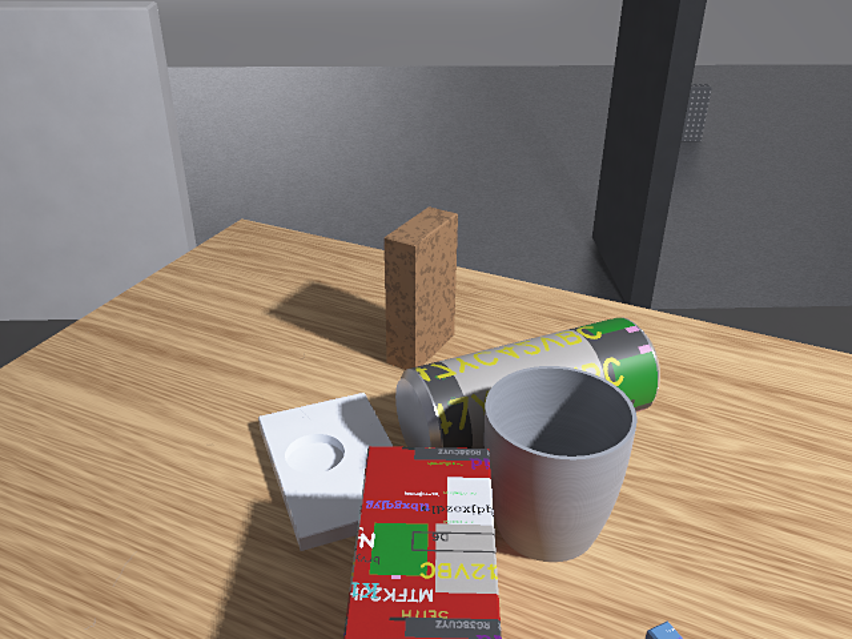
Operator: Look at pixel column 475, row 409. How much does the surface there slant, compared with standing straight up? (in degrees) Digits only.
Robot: 37
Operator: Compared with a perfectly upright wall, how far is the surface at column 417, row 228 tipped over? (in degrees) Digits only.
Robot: 90
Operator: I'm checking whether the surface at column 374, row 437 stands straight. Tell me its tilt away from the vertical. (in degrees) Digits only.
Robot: 90
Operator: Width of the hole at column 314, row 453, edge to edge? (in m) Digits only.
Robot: 0.030
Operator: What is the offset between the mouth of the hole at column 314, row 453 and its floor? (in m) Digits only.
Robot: 0.006
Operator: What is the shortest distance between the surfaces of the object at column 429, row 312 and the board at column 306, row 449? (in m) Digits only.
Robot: 0.039
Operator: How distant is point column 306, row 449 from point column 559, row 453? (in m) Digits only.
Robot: 0.130
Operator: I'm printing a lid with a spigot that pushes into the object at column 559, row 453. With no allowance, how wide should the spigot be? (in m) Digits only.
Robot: 0.060
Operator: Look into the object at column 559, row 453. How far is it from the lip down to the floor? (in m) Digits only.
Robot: 0.060
